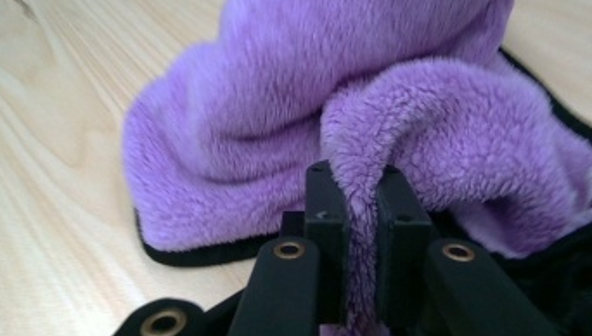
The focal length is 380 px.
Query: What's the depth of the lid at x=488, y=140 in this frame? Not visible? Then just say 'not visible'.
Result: not visible
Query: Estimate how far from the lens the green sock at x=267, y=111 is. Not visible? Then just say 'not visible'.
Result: not visible
